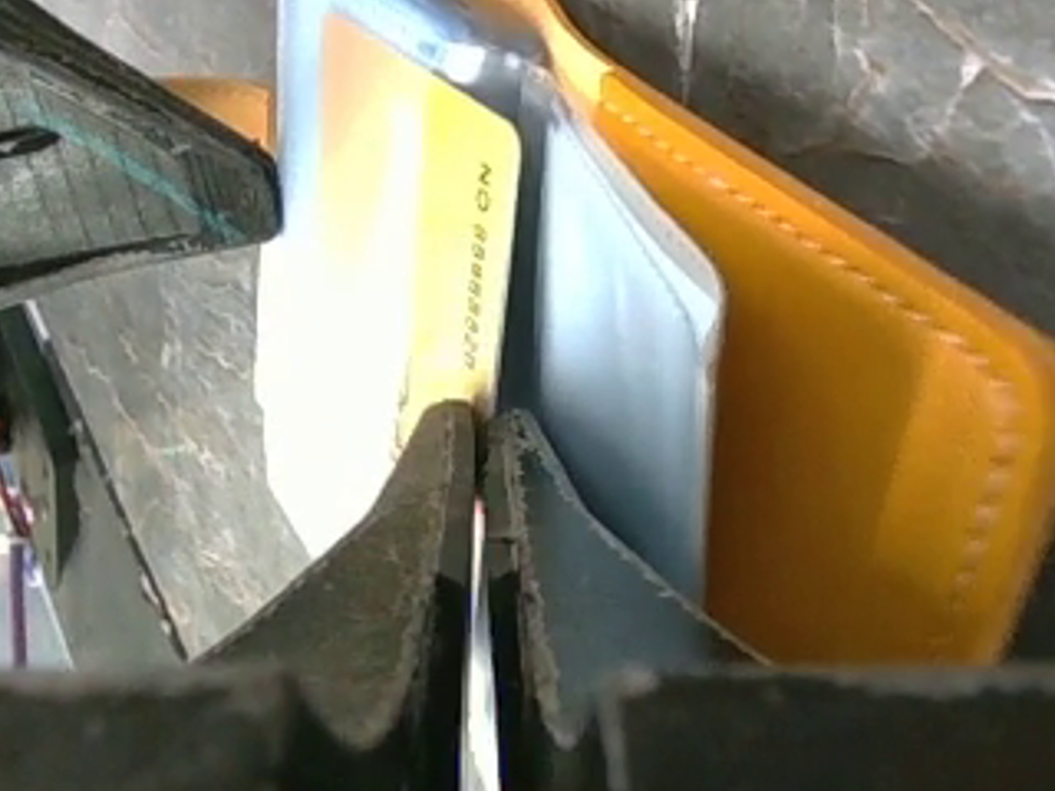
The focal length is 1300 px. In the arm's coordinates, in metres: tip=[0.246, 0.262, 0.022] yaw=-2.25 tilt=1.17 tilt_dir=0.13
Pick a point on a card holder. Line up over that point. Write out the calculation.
Card holder: at (901, 426)
Where the gripper would land: (581, 414)
Gap right in the image ≈ 0.059 m
Gap up in the image ≈ 0.017 m
Image right, in the arm's axes = (cos(yaw), sin(yaw)) = (cos(-2.25), sin(-2.25)) = (-0.628, -0.778)
Image up, in the arm's axes = (-sin(yaw), cos(yaw)) = (0.778, -0.628)
Move = gap right · image right + gap up · image up = 0.059 · (-0.628, -0.778) + 0.017 · (0.778, -0.628) = (-0.024, -0.057) m
New position = tip + move = (0.246, 0.262) + (-0.024, -0.057) = (0.222, 0.205) m
Length of the move = √((-0.024)² + (-0.057)²) = 0.062 m
Lined up to begin with (within 0.02 m)? 0.062 ≥ 0.02, so no
